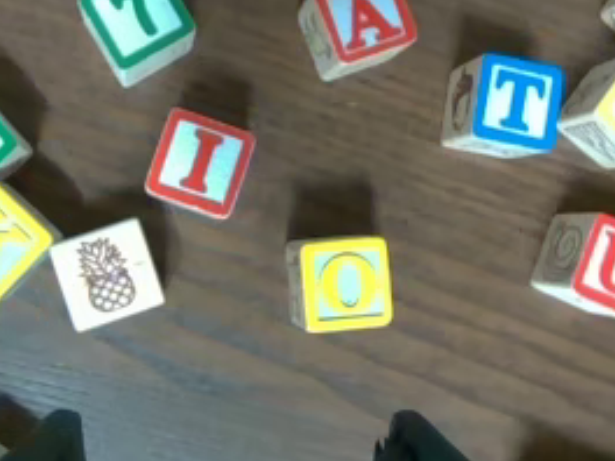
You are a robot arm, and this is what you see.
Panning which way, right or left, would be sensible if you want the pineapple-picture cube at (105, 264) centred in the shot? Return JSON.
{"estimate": "left"}
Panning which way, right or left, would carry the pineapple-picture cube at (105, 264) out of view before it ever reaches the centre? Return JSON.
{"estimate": "right"}
